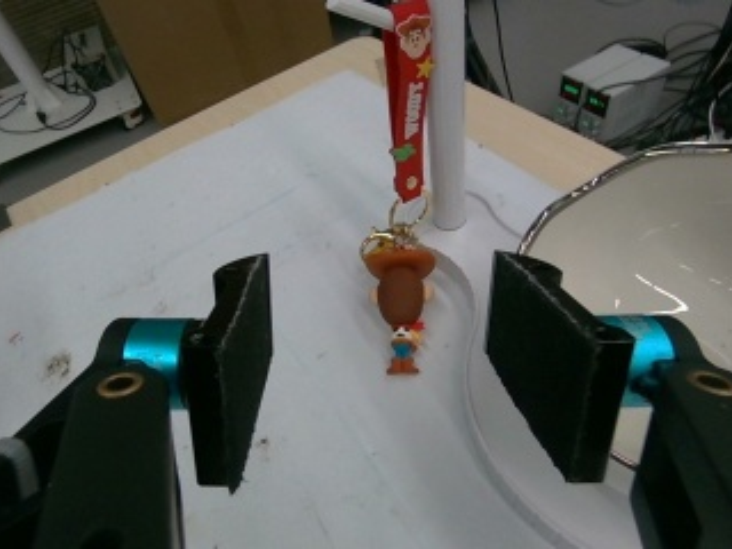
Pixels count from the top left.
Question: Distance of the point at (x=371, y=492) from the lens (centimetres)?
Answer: Roughly 23.1 cm.

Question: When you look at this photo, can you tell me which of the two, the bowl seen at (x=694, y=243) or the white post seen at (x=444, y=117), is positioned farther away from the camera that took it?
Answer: The more distant is the white post.

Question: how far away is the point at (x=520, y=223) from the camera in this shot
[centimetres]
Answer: Somewhere near 32.7 cm.

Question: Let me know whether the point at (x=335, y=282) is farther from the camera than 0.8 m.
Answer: Nope

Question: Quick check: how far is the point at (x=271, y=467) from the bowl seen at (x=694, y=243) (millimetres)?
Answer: approx 216 mm

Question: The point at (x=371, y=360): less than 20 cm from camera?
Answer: Nope

